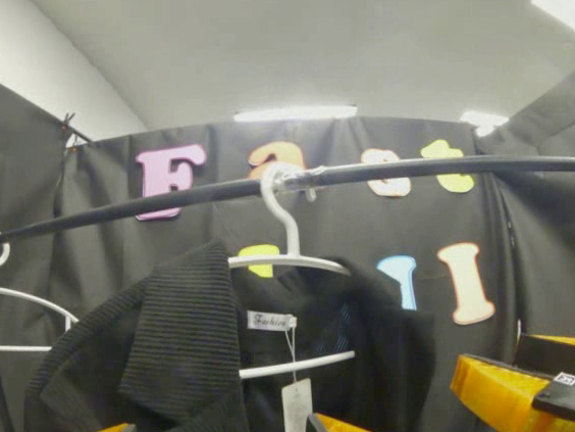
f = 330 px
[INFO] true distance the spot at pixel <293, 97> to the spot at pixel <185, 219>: 2.3 metres.
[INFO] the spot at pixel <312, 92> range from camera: 3.0 metres.
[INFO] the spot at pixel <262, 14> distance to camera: 2.1 metres.
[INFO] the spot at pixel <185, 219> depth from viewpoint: 1.2 metres.
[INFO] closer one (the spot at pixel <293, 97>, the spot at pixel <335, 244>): The spot at pixel <335, 244>.
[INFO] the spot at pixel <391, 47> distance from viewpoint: 2.3 metres.
